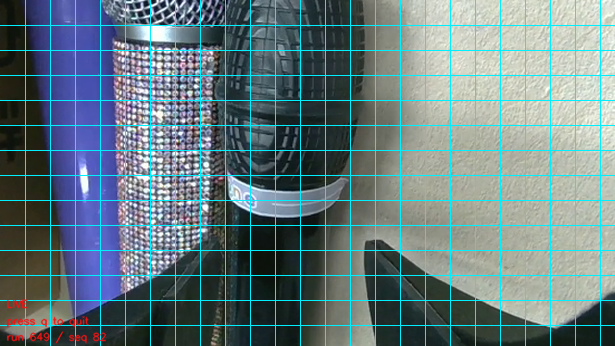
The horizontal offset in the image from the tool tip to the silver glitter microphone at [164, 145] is 40 mm to the left.
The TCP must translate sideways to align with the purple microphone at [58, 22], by 78 mm to the left.
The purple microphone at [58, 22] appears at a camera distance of 162 mm.
